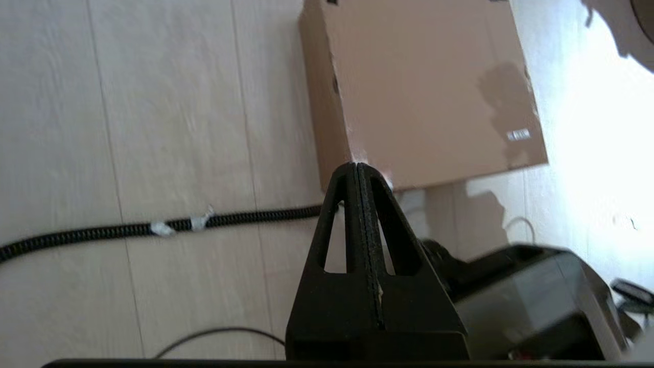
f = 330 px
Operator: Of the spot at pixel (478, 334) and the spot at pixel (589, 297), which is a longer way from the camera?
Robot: The spot at pixel (589, 297)
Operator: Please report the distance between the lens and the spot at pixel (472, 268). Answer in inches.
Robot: 17.5 inches
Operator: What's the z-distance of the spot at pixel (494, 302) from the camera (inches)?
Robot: 15.6 inches
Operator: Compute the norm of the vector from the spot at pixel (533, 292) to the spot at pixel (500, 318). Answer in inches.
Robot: 2.3 inches
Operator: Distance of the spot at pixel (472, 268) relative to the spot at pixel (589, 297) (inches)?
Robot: 6.6 inches
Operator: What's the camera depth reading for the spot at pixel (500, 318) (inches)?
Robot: 15.7 inches
